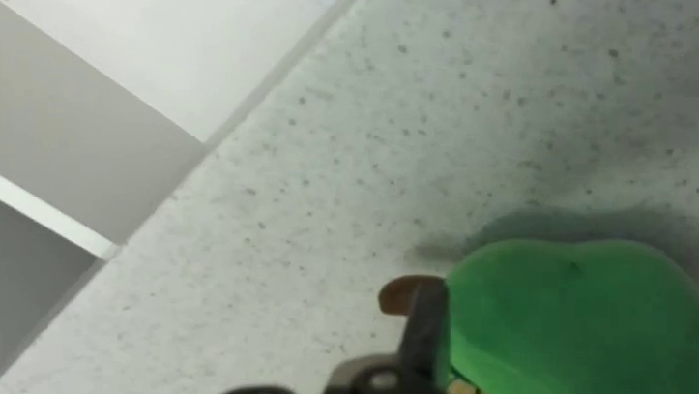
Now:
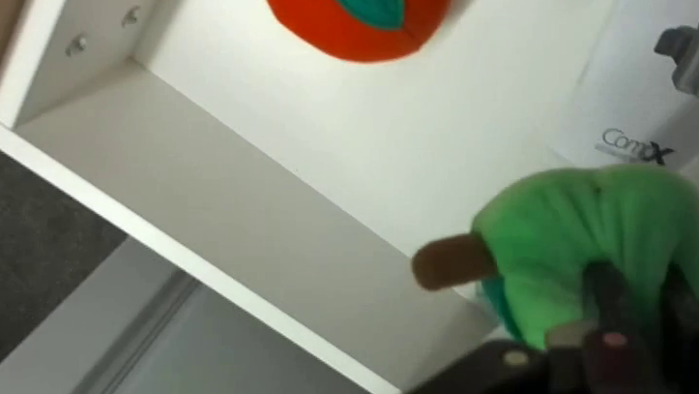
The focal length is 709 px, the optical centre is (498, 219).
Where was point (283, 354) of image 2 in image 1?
[28, 223]
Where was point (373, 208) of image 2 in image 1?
[105, 48]
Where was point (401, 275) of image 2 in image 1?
[141, 127]
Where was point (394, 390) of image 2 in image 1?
[112, 247]
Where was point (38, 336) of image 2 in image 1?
out of view
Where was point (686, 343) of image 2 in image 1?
on the gripper
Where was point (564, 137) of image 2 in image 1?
out of view
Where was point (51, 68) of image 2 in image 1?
out of view
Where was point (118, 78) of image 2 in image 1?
out of view
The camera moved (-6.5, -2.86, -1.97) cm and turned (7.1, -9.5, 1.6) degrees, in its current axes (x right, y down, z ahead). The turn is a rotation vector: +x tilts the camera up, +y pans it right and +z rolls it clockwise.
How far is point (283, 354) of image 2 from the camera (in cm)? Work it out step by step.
Match in image 1: (28, 223)
Lens distortion: small
With the camera's turn undone = (28, 223) rotated by (-7.1, 9.5, -1.6) degrees = (180, 318)
Disparity in x = 180 − 283 = -103 px
Pixels from centre = 180 − 498 = -318 px
Depth = (focal length × move right − pixels from centre × move ahead) / disparity = (709 × (-6.5) − (-318) × (-1.97)) / (-103) = (-4608.5 − 626.46) / (-103) = -5234.96 / (-103) = 50.8 cm
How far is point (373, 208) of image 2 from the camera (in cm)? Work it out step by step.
Match in image 1: (105, 48)
Lens distortion: small
With the camera's turn undone = (105, 48) rotated by (-7.1, 9.5, -1.6) degrees = (250, 156)
Disparity in x = 250 − 373 = -123 px
Pixels from centre = 250 − 498 = -248 px
Depth = (focal length × move right − pixels from centre × move ahead) / disparity = (709 × (-6.5) − (-248) × (-1.97)) / (-123) = (-4608.5 − 488.56) / (-123) = -5097.06 / (-123) = 41.4 cm
